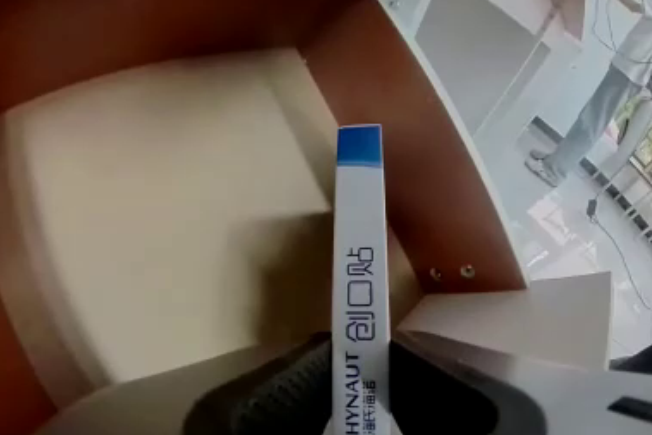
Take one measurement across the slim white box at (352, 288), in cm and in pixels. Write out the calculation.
Real size ≈ 2.2 cm
Edge pixels: (332, 288), (387, 288)
Size in the image = 387 - 332 = 55 px
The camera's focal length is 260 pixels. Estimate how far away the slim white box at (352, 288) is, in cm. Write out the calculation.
Depth = focal length × real size / size in the image = 260 × 2.2 / 55 = 10.4 cm
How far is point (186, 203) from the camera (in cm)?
14.4
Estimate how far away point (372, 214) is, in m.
0.109
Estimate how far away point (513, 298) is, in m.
0.160
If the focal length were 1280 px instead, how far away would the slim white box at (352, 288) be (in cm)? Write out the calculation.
Depth = focal length × real size / size in the image = 1280 × 2.2 / 55 = 51.2 cm
